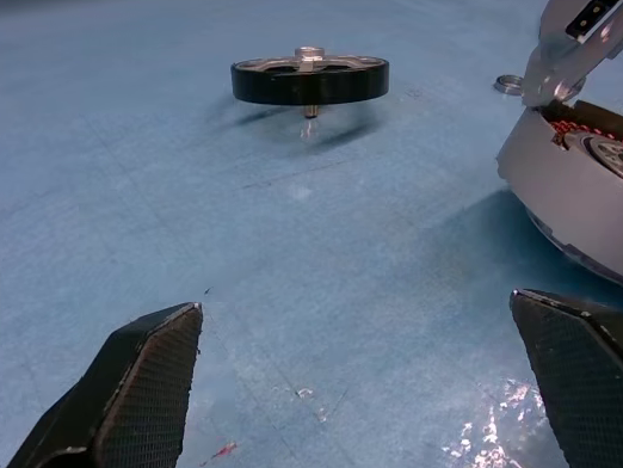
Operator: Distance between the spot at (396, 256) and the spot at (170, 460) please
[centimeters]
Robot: 13.9 cm.
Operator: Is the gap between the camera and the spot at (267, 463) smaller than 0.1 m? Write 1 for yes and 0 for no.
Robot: 0
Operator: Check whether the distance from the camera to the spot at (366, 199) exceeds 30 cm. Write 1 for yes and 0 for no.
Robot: 0
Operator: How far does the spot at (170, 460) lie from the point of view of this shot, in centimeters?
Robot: 8.5 cm.
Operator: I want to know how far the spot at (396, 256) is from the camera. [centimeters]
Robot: 20.4 cm.
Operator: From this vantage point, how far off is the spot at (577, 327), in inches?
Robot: 3.1 in.
